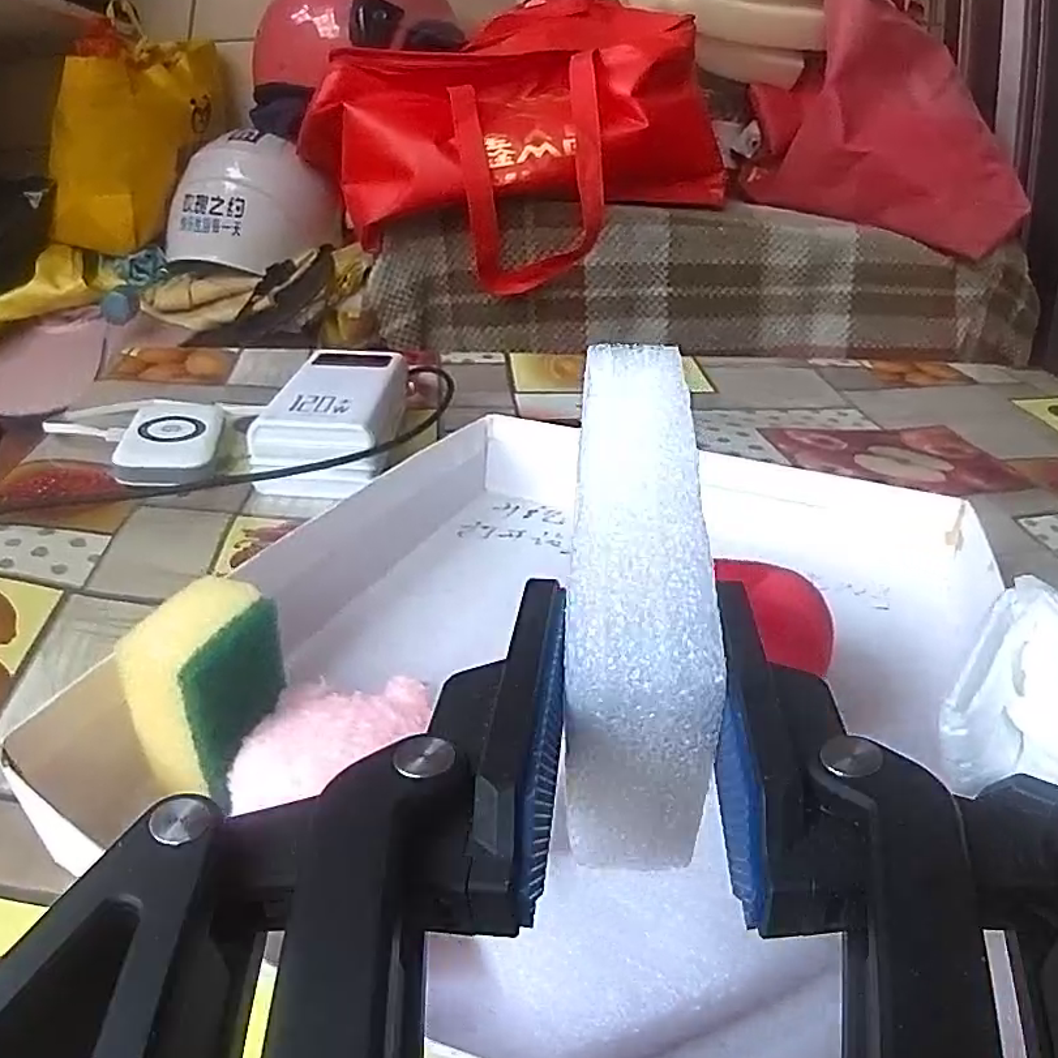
In this photo, which way should my eyes move to go from the pink fluffy ball at pixel (x=328, y=725) to the red ball at pixel (x=778, y=602), left or right? -> right
If a robot asked for the leftmost of the yellow-green sponge at pixel (x=204, y=693) and the red ball at pixel (x=778, y=602) picked the yellow-green sponge at pixel (x=204, y=693), did it make a mistake? -> no
Which way does the white charger at pixel (x=165, y=445) slide in the picture if it's pulled toward the power bank at pixel (x=347, y=419), right or left? -> right
If they were exactly equal in size, which would fill less of the frame: the white charger at pixel (x=165, y=445) or the red ball at pixel (x=778, y=602)? -> the white charger
If someone meant to list the yellow-green sponge at pixel (x=204, y=693) and the white foam block at pixel (x=641, y=595) from right to left but mistakenly went left to right, which would they name first, the yellow-green sponge at pixel (x=204, y=693) or the white foam block at pixel (x=641, y=595)? -> the yellow-green sponge
Facing the same way as the lens, would the shallow white box at pixel (x=849, y=497) be off to your right or left? -> right
